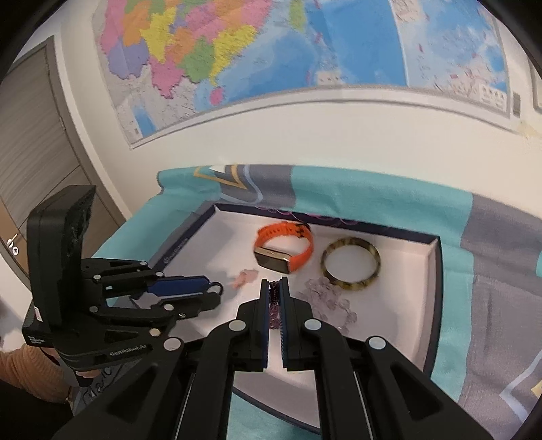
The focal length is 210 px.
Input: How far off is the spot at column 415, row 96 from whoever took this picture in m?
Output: 0.144 m
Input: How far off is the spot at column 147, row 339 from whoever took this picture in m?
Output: 0.100 m
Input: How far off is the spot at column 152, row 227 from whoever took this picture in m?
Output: 0.374 m
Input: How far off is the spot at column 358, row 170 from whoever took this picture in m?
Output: 0.246 m
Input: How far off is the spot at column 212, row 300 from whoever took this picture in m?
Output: 0.171 m
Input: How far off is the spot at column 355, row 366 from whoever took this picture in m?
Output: 0.063 m
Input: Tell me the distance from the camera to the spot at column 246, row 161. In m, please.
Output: 0.349 m
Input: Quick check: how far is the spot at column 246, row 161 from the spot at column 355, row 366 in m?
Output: 0.346 m
